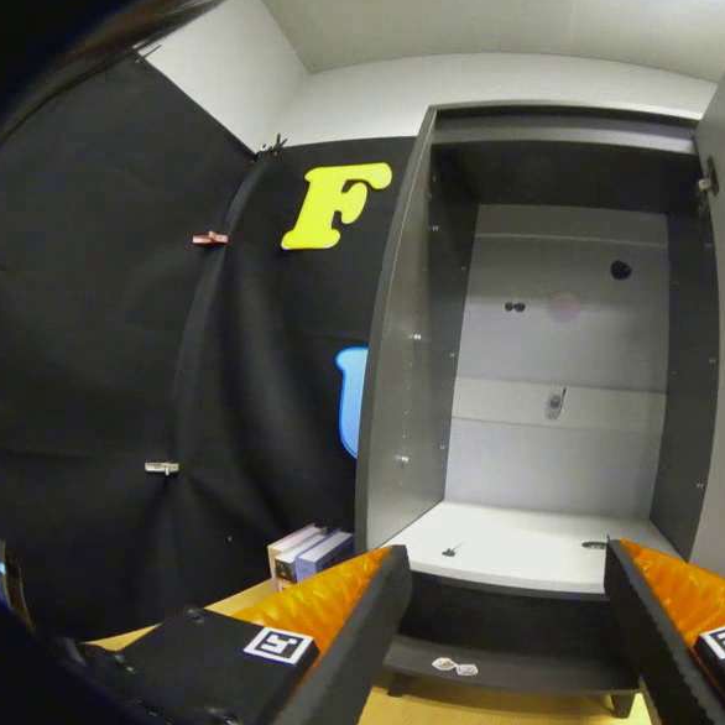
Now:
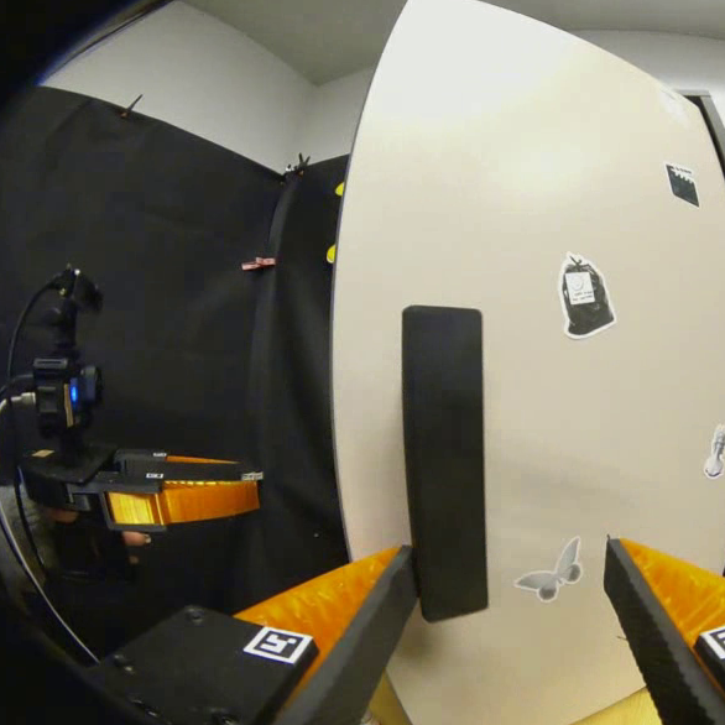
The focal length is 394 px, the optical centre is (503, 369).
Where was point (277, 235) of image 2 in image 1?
[236, 213]
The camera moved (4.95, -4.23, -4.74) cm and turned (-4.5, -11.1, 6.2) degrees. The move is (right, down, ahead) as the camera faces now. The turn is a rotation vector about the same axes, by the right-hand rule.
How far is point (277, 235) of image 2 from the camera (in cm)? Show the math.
In image 1: (236, 213)
Lens distortion: too large to triangulate
Depth by eye ≈ 108.7 cm
